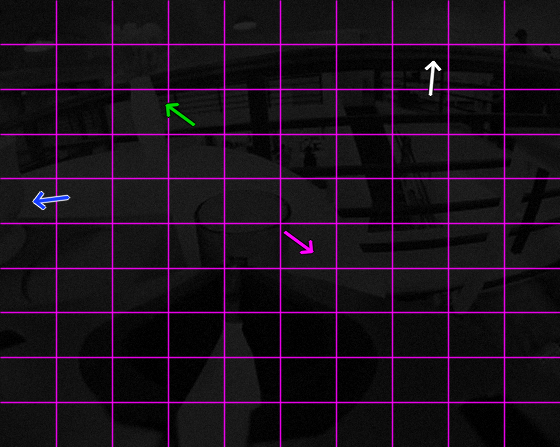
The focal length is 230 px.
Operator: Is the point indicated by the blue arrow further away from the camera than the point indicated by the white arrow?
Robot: no
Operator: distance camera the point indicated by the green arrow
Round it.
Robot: 509 cm
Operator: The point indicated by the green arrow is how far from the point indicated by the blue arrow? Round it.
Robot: 619 cm
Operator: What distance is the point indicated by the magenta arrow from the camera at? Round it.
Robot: 23 cm
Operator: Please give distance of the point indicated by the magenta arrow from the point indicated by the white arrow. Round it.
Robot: 73 cm
